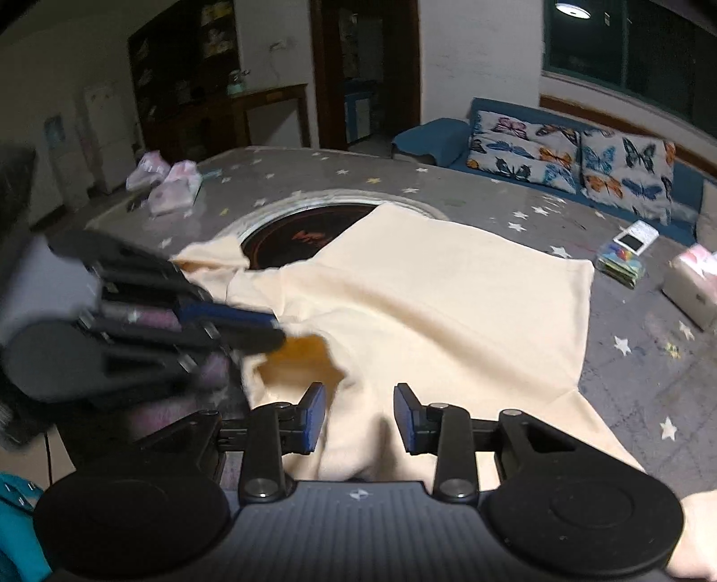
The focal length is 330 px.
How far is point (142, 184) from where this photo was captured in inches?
20.49

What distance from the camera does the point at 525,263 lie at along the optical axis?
0.31m

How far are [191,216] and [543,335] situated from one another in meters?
0.50

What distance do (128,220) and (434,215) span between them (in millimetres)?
538

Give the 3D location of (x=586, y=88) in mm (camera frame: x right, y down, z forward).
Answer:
(1549, -1492, 1466)

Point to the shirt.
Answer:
(426, 305)

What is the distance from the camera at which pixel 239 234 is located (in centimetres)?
40.7

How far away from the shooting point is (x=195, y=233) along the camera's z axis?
1.375 feet

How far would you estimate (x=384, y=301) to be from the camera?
0.26 meters

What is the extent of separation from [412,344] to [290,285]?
122 millimetres

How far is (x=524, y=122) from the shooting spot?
144.9cm

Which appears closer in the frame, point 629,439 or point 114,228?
point 629,439

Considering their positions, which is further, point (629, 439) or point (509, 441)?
point (629, 439)

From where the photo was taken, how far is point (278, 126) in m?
2.44

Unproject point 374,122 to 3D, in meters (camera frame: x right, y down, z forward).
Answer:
(0.187, -2.110, 3.338)

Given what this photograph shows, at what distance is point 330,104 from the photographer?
88.90 inches

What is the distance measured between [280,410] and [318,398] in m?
0.02

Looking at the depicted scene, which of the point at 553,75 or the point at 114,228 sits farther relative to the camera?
the point at 553,75
